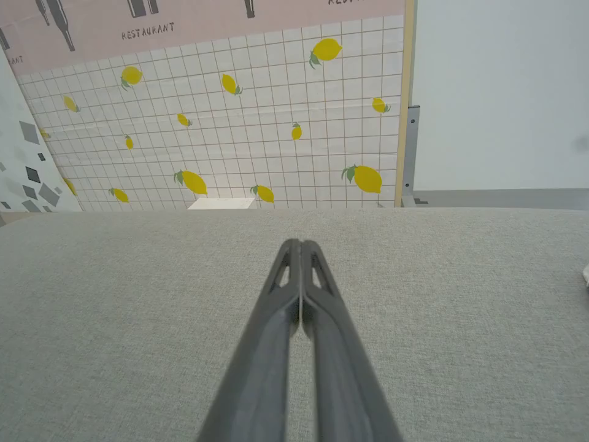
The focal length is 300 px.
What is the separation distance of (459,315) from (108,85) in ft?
3.73

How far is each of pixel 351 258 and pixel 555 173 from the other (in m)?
1.03

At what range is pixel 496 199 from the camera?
105.0 cm

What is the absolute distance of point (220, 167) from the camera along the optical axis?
40.09 inches

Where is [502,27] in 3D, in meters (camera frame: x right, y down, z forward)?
(0.569, -0.529, 0.807)

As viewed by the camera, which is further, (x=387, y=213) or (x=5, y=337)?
(x=387, y=213)

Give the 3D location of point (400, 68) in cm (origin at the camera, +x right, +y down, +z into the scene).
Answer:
(26.8, -38.3, 75.6)

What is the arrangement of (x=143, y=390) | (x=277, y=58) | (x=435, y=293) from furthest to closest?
(x=277, y=58), (x=435, y=293), (x=143, y=390)

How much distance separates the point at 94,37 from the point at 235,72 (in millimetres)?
454

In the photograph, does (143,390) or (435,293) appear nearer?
(143,390)

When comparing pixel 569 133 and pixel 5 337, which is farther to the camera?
pixel 569 133

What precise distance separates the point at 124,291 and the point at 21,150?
1310 mm

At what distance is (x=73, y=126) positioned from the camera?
1.06 m

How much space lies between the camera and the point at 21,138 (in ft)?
3.73

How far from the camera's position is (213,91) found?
0.89 m

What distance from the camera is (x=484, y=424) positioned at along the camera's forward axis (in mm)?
174

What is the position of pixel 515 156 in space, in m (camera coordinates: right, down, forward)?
(0.709, -0.208, 0.967)

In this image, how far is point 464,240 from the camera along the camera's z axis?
0.34 meters

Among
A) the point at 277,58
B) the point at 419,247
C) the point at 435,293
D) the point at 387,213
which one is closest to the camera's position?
the point at 435,293

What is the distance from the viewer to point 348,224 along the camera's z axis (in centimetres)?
39.7

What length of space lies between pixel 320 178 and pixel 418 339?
0.76 metres

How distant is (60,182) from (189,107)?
2.387 feet

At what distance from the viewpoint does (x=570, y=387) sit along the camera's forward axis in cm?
18.5
